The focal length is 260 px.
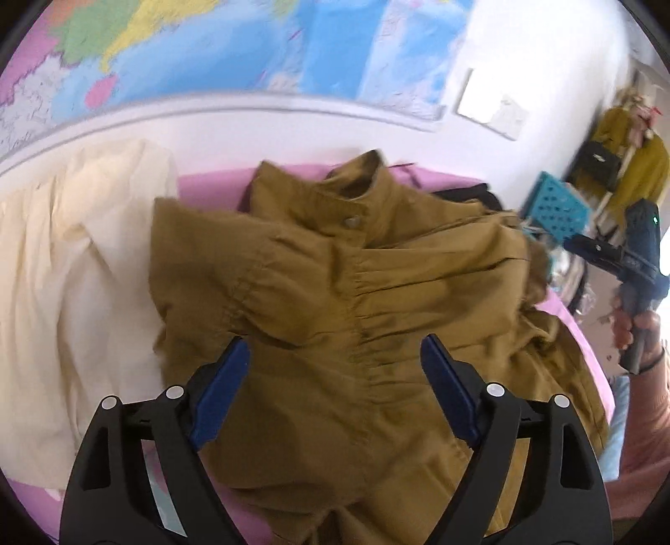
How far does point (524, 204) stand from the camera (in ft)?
2.281

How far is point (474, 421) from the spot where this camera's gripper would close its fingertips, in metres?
0.083

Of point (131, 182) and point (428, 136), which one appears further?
point (428, 136)

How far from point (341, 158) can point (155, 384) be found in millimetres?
328

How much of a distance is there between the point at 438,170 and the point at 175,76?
1.404ft

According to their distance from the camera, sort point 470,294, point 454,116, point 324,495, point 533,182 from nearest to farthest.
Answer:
point 324,495, point 470,294, point 454,116, point 533,182

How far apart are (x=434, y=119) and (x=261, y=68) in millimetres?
265

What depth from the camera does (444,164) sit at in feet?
1.355

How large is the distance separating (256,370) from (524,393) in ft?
0.803

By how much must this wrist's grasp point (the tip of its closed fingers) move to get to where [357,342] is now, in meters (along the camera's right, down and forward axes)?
(0.016, 0.015, 0.056)

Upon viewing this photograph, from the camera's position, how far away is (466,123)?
0.357 m

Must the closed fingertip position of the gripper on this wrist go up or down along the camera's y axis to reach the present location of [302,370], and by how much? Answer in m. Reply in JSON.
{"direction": "down", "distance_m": 0.028}

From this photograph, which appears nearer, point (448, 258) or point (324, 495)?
point (324, 495)

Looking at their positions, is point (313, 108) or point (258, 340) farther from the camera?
point (313, 108)

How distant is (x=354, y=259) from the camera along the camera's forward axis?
0.660ft

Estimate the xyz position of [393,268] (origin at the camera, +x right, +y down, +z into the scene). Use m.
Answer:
(0.047, -0.005, 0.209)

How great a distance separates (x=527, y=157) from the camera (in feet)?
1.635

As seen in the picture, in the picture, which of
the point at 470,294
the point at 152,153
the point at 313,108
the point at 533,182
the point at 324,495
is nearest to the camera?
the point at 324,495

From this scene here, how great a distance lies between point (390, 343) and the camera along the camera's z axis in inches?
7.44

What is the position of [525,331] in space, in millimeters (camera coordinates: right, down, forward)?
(198, 60, 215)

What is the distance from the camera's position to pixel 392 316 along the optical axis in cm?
19.9

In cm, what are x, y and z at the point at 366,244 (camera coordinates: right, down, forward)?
(3.1, -3.1, 27.0)

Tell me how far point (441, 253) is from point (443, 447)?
0.164 m

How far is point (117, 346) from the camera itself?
0.323ft

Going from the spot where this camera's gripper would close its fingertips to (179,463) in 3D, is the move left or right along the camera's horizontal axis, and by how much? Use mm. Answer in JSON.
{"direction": "left", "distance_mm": 36}

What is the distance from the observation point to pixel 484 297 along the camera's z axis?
205 mm

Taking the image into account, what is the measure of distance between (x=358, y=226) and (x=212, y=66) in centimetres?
22.9
